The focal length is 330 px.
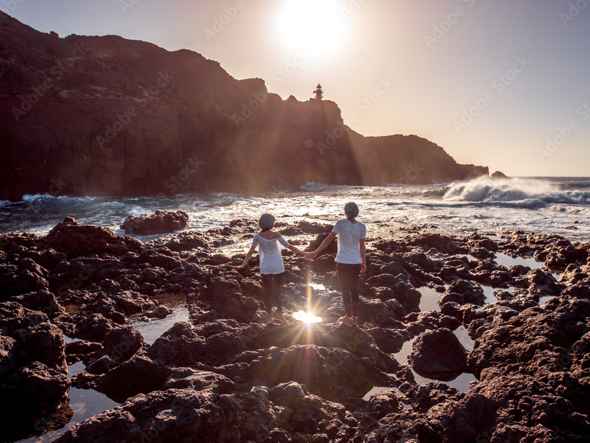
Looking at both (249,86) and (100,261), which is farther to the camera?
(249,86)

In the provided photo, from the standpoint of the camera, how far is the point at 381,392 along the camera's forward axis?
326 cm

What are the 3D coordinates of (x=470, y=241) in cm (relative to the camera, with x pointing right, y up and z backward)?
(553, -62, -1024)

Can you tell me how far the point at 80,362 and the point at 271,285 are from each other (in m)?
2.45

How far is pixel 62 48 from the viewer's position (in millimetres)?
39588

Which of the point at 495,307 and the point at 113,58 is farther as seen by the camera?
the point at 113,58

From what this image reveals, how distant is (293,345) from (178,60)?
56.9 metres

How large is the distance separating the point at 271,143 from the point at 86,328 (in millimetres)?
52054

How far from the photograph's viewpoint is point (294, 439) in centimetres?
260

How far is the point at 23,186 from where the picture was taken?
2689 centimetres

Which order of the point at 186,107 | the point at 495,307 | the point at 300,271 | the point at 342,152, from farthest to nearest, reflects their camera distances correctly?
the point at 342,152, the point at 186,107, the point at 300,271, the point at 495,307

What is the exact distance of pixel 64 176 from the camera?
96.1 feet

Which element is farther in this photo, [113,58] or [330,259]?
[113,58]

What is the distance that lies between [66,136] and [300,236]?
92.1 ft

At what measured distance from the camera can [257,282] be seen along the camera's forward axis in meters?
6.31

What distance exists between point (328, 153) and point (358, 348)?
7248cm

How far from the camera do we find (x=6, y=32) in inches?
1405

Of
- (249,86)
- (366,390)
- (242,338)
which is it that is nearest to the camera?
(366,390)

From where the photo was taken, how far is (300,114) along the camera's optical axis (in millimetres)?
69071

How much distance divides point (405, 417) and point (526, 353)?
5.40 feet

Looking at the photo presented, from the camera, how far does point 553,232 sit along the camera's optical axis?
40.7 feet

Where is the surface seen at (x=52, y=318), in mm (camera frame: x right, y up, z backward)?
(-3444, -1376, -4879)

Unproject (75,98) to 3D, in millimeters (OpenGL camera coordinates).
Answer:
(-21350, 11974, -33343)
